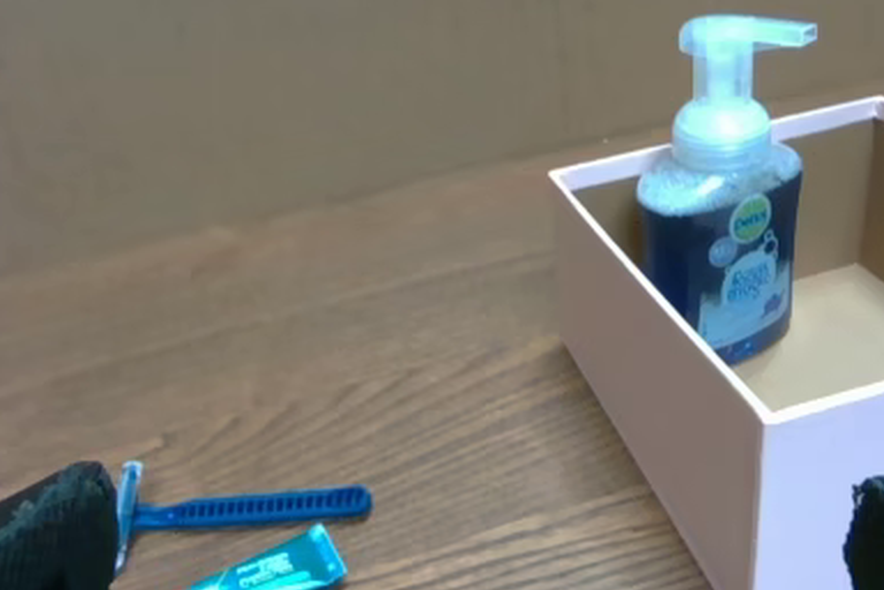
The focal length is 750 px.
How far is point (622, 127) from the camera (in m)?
0.661
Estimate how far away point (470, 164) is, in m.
0.639
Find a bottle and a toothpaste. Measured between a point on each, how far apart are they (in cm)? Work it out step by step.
Bottle: at (719, 187), depth ≈ 31.8 cm
Toothpaste: at (293, 570), depth ≈ 28.9 cm
Gap across the image ≈ 23.0 cm
Depth gap = 31.8 − 28.9 = 2.9 cm
Straight-line distance = √(gap across the image² + depth gap²) = √(23.0² + 2.9²) = 23.2 cm
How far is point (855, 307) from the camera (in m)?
0.400
